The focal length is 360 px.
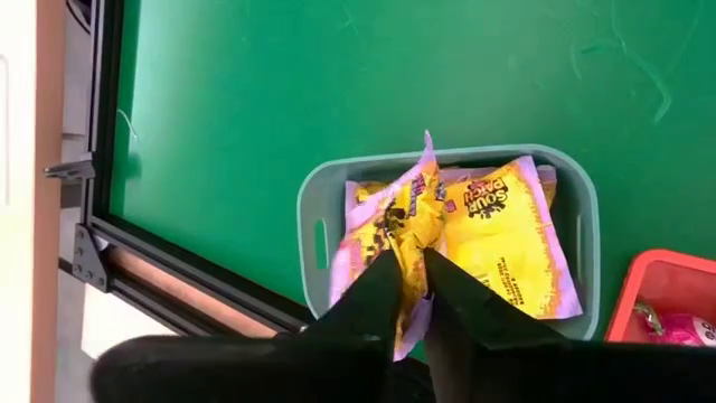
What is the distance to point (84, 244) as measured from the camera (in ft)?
1.286

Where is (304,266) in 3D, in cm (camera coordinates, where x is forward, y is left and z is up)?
(22.5, 3.5, -3.8)

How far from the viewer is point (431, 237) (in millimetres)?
115

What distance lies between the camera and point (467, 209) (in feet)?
0.624

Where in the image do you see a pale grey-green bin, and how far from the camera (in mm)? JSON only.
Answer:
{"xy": [309, 213], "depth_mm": 227}

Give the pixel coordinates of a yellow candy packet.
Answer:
[386,213]

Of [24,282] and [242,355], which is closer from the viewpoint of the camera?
[242,355]

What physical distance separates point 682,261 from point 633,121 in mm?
78

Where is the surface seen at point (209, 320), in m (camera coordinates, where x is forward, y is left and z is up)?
(0.336, 0.141, -0.108)

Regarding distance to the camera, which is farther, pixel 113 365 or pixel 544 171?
pixel 544 171

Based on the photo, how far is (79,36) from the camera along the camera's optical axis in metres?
0.385

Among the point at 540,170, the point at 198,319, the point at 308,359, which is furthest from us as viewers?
the point at 198,319

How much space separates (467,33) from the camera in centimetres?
22.7

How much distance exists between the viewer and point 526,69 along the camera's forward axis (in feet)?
0.709

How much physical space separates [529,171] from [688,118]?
92 mm

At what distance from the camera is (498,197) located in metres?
0.186

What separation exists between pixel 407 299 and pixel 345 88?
0.209 meters

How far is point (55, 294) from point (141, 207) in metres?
0.246

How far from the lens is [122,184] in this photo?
1.237 ft
